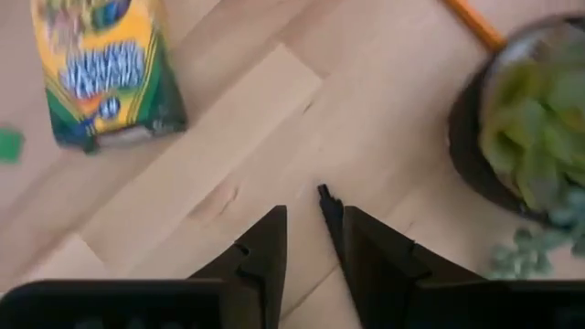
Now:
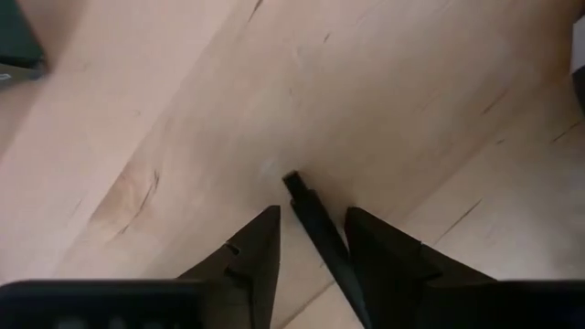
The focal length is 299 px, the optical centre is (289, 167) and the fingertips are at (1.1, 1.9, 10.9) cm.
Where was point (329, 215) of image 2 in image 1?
[342, 207]
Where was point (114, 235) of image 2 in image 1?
[199, 228]
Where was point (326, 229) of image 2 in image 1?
[338, 218]
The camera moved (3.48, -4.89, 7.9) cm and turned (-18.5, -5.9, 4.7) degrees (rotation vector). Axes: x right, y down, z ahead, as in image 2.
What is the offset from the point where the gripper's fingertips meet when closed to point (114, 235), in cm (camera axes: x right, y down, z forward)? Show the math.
In image 1: (199, 228)
Lens distortion: small
Without the rotation = (199, 228) rotated by (18.5, 5.9, -4.7) degrees = (234, 136)
Disparity in x = 234 - 114 = 120 px
Pixels from centre = 234 - 289 = -55 px
Depth = (focal length × move right - pixels from centre × move ahead) / disparity = (299 × 3.48 - (-55) × 7.9) / 120 = (1040.52 - (-434.5)) / 120 = 1475.02 / 120 = 12.3 cm
Right of the camera = (x - centre x) × depth / focal length = (114 - 289) × 12.3 / 299 = -7.2 cm
Down from the camera = (y - centre y) × depth / focal length = (235 - 167) × 12.3 / 299 = 2.8 cm
From the fingertips = (right, down, depth) - fingertips = (-7.2, 2.8, 12.3) - (1.1, 1.9, 10.9) = (-8.3, 0.9, 1.4) cm
Between the fingers? no
